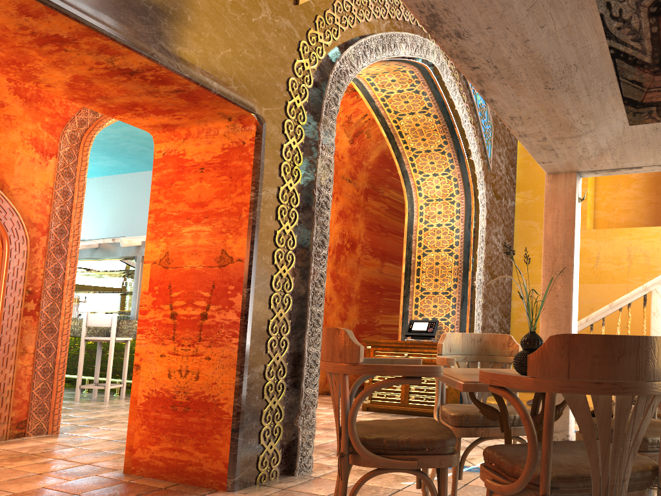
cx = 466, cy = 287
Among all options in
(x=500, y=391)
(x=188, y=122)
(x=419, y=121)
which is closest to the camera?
(x=500, y=391)

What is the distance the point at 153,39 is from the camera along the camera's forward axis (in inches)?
128

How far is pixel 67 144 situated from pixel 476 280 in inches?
203

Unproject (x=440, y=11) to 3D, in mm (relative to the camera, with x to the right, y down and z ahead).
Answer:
(-111, -1124, 2244)

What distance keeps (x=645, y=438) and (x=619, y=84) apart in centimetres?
191

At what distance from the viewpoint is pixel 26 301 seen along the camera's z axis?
5.52 meters

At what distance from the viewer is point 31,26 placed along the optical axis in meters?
2.92

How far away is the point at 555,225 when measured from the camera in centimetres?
437

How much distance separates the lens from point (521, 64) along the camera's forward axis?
8.73 feet

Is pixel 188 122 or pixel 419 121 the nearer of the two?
pixel 188 122

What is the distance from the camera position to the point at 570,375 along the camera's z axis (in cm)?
195

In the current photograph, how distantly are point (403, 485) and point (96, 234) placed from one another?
37.5 ft

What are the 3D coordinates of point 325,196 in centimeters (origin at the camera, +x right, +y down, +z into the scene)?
(-118, -77, 466)

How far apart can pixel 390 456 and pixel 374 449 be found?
3.2 inches

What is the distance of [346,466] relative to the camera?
100 inches

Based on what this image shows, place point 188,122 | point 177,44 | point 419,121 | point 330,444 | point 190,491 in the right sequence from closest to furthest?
point 177,44 < point 190,491 < point 188,122 < point 330,444 < point 419,121

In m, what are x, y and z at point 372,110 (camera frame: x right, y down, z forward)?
(-1.30, -2.44, 7.58)

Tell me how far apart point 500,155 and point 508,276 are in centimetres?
685

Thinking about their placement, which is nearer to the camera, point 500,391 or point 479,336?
point 500,391

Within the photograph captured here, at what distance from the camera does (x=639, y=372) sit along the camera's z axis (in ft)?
6.46

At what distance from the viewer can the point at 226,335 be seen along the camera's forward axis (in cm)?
402

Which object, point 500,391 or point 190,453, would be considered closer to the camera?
point 500,391

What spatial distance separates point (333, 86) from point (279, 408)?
2.72 metres
